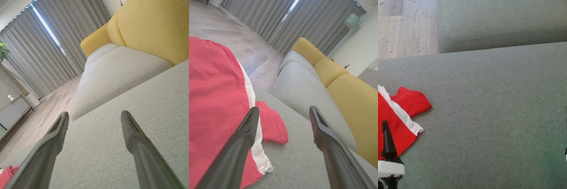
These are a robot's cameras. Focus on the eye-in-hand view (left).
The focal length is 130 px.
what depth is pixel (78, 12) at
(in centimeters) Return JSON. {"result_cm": 319.4}
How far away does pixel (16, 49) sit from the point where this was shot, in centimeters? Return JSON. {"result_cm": 350.8}
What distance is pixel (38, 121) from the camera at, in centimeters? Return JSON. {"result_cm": 211.9}
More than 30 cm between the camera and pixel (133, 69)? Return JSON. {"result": true}
